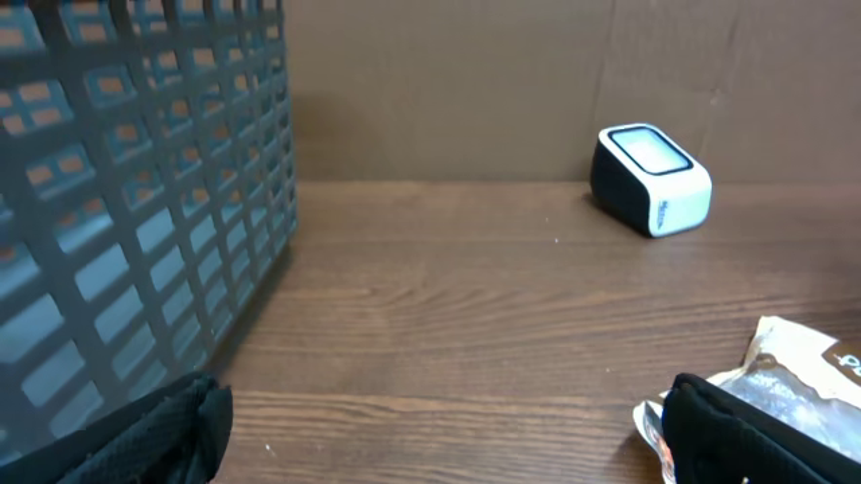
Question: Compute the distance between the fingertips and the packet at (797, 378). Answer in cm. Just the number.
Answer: 28.4

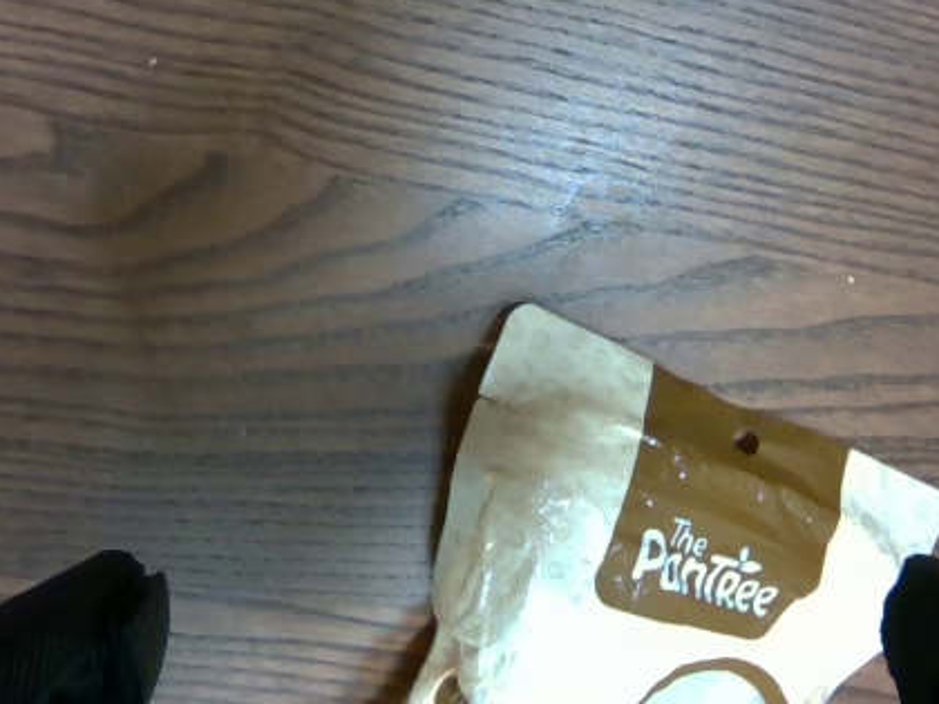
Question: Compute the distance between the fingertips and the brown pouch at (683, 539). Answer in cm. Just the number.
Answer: 10.9

